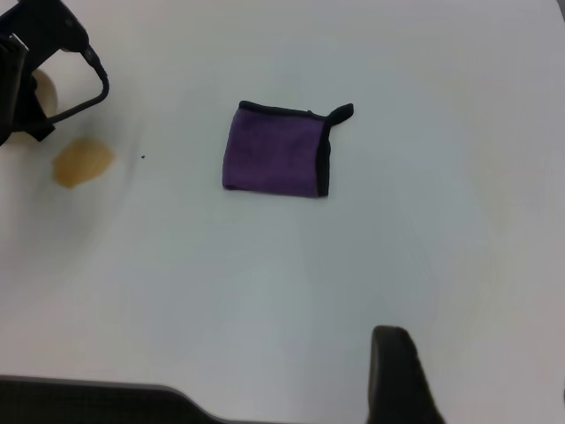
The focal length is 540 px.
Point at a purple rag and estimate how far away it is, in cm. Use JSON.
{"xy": [277, 150], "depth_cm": 58.9}
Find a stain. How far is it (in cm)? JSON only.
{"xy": [83, 161], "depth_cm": 59.3}
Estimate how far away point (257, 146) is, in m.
0.591
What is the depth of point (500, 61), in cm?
67.8
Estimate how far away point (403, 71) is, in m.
0.668
